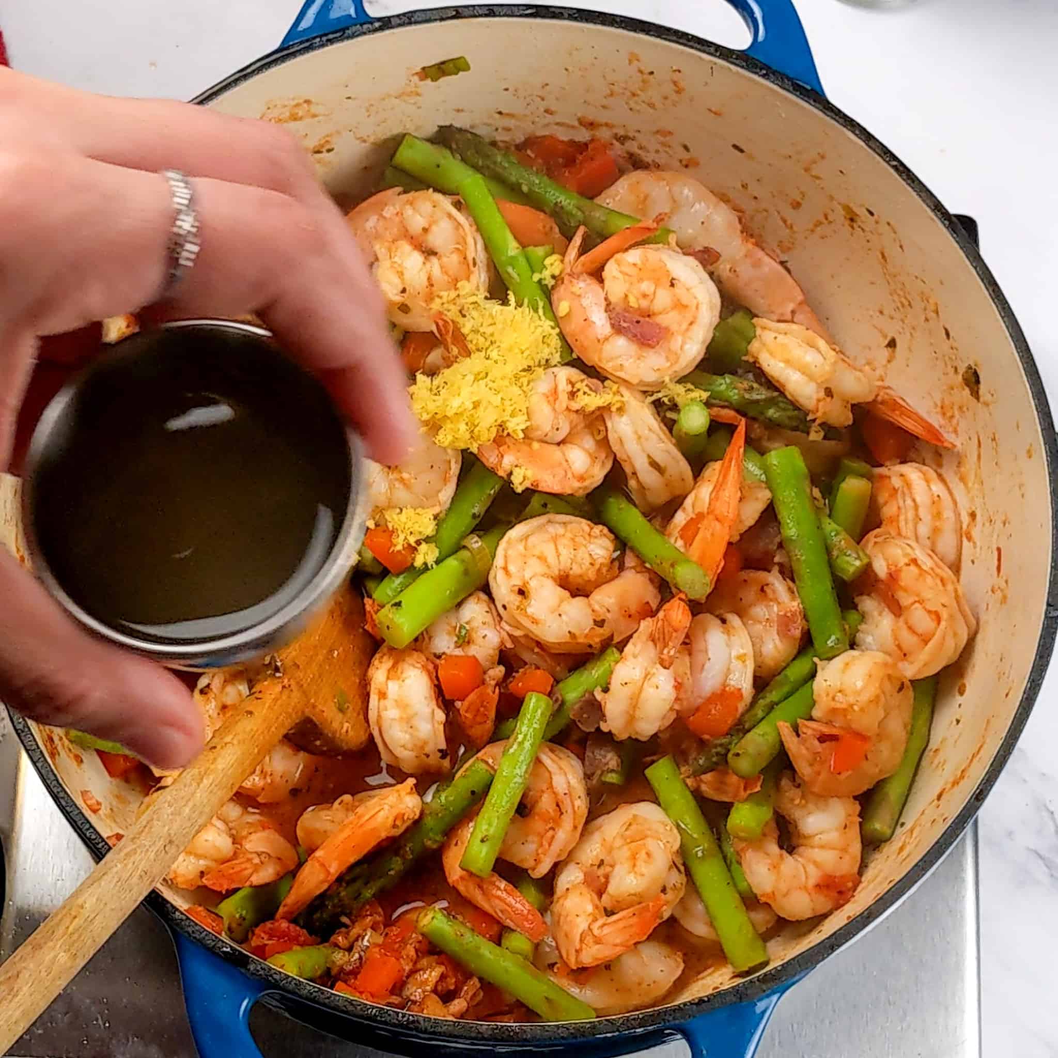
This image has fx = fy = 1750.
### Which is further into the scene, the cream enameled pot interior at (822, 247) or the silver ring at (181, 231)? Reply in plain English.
Between the silver ring at (181, 231) and the cream enameled pot interior at (822, 247), the one that lies farther from the camera is the cream enameled pot interior.

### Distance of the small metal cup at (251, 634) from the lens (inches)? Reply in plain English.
The small metal cup at (251, 634) appears at a camera distance of 12.9 in.

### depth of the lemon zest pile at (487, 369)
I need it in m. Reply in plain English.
The lemon zest pile at (487, 369) sits 0.407 m from the camera.

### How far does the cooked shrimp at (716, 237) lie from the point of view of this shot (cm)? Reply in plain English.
From the lens, the cooked shrimp at (716, 237) is about 43.5 cm away.

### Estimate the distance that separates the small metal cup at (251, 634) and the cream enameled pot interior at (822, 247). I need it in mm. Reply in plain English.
A straight line from the small metal cup at (251, 634) to the cream enameled pot interior at (822, 247) would be 192 mm long.

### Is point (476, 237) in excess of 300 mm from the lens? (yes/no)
yes

